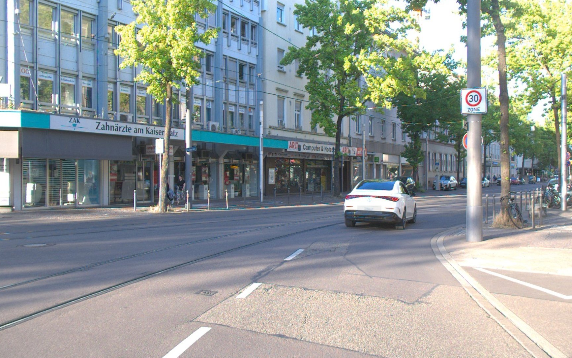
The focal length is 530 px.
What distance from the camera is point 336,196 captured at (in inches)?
1573

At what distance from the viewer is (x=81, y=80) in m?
26.4

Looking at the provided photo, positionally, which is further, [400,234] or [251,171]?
[251,171]

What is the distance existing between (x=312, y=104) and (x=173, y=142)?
12183 millimetres

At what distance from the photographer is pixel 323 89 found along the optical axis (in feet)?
127

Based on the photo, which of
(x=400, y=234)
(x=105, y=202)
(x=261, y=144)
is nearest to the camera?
(x=400, y=234)

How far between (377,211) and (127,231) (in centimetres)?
724

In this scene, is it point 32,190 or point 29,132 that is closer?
point 29,132

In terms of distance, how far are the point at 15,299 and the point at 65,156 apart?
17491mm

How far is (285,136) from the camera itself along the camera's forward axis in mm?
41631

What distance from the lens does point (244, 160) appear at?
37420 mm

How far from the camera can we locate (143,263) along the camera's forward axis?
939cm

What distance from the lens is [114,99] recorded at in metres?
28.4

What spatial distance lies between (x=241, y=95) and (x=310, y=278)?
101 feet

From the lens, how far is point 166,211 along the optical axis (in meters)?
24.9

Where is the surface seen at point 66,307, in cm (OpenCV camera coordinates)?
(-256, 143, 625)

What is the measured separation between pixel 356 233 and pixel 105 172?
16.8 metres

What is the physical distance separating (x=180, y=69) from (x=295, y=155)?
19512 millimetres

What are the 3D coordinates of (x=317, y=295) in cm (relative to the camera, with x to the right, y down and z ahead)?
(41, 146, 699)

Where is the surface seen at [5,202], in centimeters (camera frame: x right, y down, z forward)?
(-1201, 97, 2287)

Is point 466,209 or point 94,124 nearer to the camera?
point 94,124

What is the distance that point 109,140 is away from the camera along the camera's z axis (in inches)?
979

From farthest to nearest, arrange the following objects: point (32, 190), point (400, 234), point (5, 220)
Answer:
point (32, 190) → point (5, 220) → point (400, 234)
